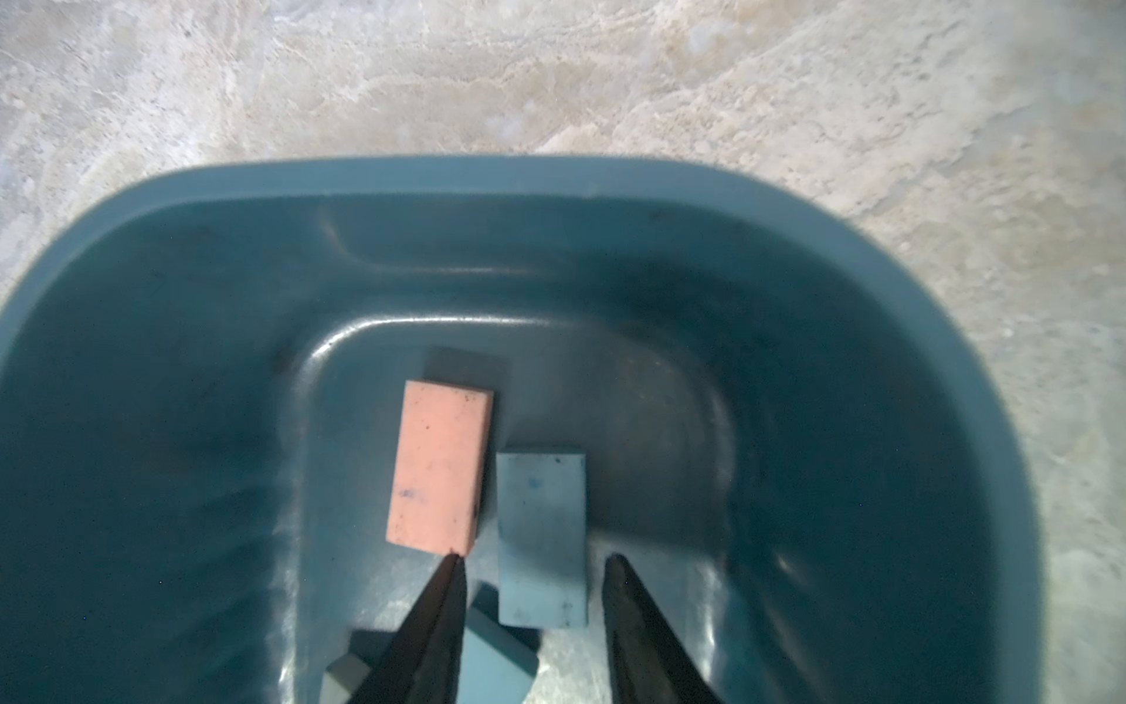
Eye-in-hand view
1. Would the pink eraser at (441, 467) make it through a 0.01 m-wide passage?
nope
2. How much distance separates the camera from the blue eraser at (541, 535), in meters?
~0.109 m
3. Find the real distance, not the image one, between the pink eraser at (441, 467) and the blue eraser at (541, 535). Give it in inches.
~1.3 in
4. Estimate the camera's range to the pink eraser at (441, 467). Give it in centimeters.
~11.3 cm
